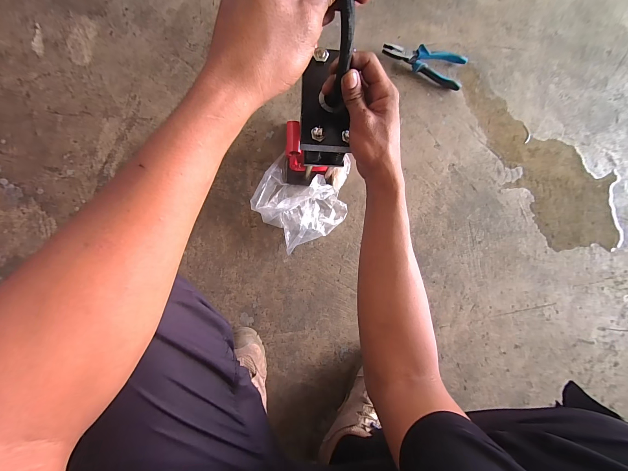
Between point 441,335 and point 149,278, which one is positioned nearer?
point 149,278

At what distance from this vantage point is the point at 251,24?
0.173m

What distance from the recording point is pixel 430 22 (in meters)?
0.636

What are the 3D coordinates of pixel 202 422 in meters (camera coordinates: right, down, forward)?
(-0.100, 0.169, 0.244)

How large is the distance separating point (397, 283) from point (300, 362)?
36.1 centimetres

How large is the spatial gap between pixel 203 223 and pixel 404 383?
474mm

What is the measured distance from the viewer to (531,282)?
25.33 inches

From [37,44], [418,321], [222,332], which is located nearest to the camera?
[222,332]

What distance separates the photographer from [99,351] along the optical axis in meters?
0.161

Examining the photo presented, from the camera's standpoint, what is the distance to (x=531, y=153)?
25.85 inches

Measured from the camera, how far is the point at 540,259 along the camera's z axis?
2.112 ft

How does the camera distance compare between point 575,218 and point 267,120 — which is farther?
point 575,218

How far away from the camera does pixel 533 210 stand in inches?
25.58

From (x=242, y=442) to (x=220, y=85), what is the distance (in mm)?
321

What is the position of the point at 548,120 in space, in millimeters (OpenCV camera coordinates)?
(568, -278, 657)

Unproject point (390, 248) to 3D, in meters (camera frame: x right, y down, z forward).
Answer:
(0.095, 0.016, 0.336)

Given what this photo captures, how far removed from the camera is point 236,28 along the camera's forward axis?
174mm

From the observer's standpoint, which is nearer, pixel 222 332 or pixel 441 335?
pixel 222 332

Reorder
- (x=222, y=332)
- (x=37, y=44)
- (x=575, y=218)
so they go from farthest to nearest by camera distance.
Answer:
(x=575, y=218) → (x=37, y=44) → (x=222, y=332)

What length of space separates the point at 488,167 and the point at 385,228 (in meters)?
0.467

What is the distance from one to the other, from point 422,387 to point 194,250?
48.1cm

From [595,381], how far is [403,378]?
70.9cm

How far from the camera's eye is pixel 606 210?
0.668 m
